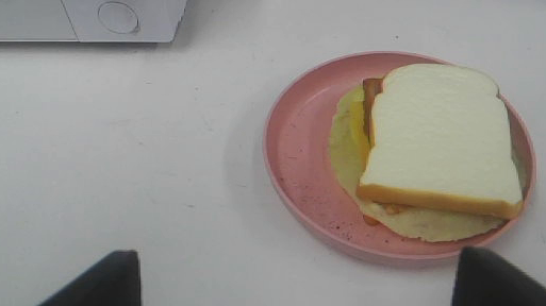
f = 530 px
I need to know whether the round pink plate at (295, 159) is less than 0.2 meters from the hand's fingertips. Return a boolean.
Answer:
False
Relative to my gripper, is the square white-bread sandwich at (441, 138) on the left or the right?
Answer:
Right.
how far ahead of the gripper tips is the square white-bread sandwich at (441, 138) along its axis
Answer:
Approximately 10.4 inches.
